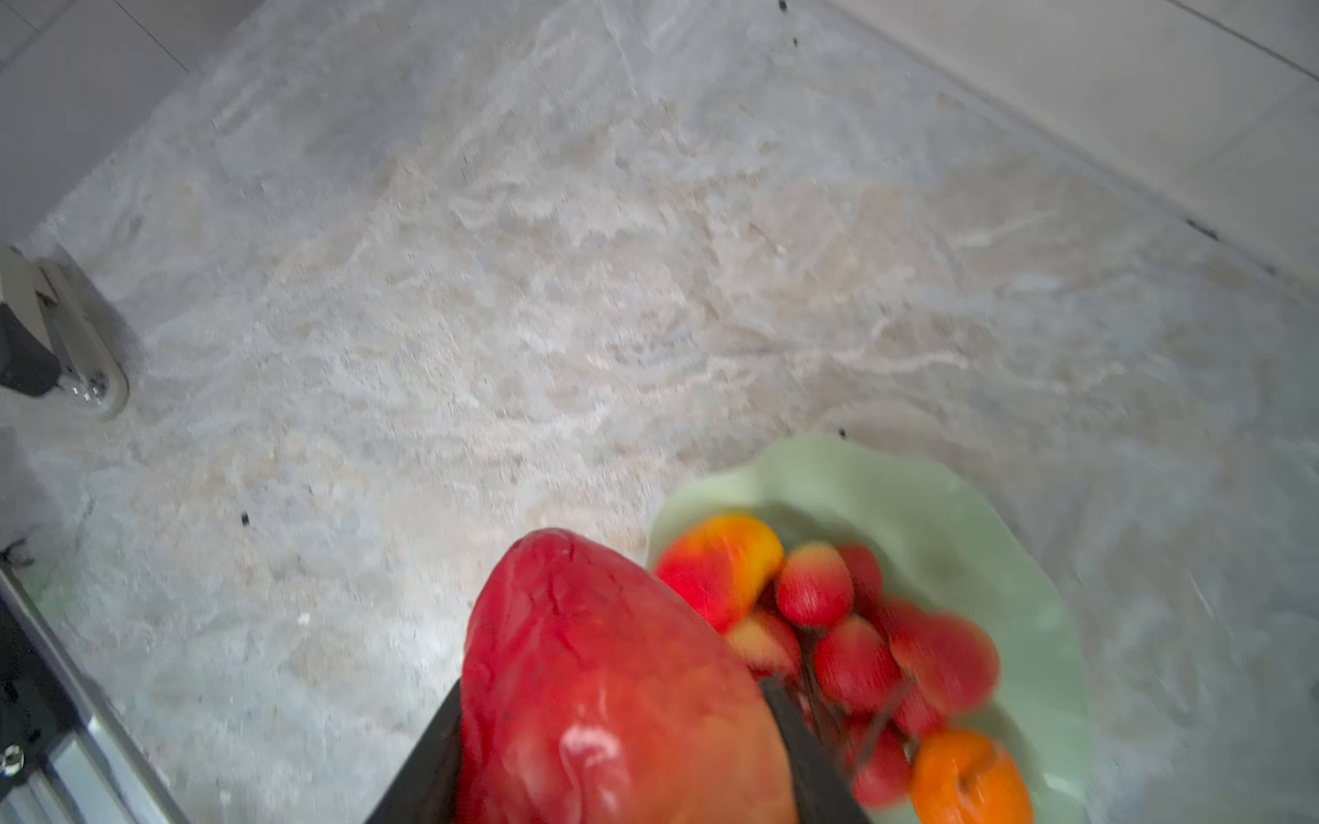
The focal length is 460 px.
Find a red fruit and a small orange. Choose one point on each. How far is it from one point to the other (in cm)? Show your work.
Red fruit: pixel (813, 590), depth ≈ 22.9 cm
Small orange: pixel (968, 787), depth ≈ 19.8 cm
Difference in the image plane ≈ 8.9 cm
Depth difference = 22.9 - 19.8 = 3.1 cm
Distance = sqrt(difference in the image plane^2 + depth difference^2) = sqrt(8.9^2 + 3.1^2) = 9.4 cm
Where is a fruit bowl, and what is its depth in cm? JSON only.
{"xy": [826, 490], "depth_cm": 26.3}
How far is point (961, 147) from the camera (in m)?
0.340
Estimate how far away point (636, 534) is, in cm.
30.6
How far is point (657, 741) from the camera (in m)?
0.062
